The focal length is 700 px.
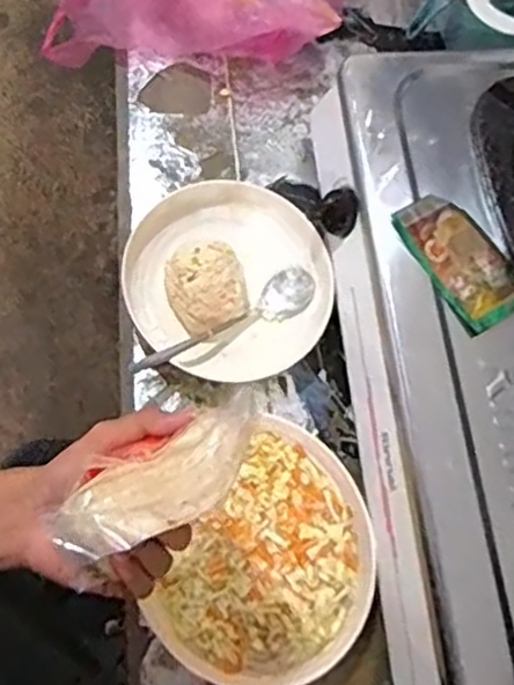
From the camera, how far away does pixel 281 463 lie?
64.3cm

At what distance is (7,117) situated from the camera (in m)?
1.489

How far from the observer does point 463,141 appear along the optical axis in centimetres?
61.7

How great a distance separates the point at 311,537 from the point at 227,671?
4.54 inches

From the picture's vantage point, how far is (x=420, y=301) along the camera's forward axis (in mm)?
587

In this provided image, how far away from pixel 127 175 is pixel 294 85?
0.212m

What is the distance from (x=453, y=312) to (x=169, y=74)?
38.8cm

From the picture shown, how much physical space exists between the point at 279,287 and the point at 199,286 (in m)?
0.088

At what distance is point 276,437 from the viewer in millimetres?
653

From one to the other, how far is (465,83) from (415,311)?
212 millimetres

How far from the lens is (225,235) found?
0.700 metres

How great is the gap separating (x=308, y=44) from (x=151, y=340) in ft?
1.215

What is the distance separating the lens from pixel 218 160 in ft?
2.361

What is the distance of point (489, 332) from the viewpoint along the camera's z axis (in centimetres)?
58.7

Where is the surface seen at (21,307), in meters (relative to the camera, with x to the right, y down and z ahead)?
(-0.494, -0.071, 1.434)

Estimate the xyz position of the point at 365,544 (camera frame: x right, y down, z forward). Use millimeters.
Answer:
(77, 148, 629)

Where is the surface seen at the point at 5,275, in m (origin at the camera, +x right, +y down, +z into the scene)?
(-0.534, -0.136, 1.431)

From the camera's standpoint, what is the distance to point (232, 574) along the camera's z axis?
2.043 feet
